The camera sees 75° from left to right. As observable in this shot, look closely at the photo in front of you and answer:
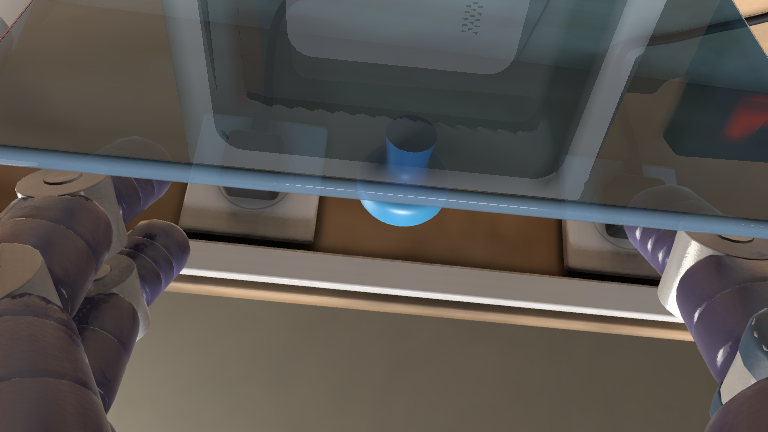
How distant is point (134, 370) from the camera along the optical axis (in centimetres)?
128.8

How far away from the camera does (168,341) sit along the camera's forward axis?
1.32 meters

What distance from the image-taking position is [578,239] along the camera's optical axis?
1.086 feet

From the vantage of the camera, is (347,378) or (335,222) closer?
(335,222)

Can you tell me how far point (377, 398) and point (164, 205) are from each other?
1119 millimetres

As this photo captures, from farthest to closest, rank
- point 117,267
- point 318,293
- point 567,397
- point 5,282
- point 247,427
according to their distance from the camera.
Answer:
point 567,397
point 247,427
point 318,293
point 117,267
point 5,282

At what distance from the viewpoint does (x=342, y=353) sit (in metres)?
1.35

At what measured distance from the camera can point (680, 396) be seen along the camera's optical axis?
139.8 cm

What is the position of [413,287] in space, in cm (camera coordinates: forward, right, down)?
(30.5, 1.8, 4.4)

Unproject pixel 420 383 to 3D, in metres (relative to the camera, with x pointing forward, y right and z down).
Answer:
(1.344, 0.098, 0.451)

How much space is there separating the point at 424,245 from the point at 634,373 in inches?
52.94

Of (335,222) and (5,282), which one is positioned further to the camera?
(335,222)

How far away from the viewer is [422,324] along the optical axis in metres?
1.40

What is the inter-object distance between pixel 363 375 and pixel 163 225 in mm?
1280

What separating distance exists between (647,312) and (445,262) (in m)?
0.13

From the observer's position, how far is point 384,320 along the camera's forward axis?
1393 mm

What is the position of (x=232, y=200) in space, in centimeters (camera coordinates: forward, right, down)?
(31.7, -9.6, -1.0)

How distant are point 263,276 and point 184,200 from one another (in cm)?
7.3

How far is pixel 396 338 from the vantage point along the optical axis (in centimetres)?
137.9

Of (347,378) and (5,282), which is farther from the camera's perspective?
(347,378)

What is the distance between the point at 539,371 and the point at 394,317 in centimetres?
42.8

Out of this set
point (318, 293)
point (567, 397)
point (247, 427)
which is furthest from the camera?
point (567, 397)

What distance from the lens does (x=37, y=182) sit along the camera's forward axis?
0.10 meters
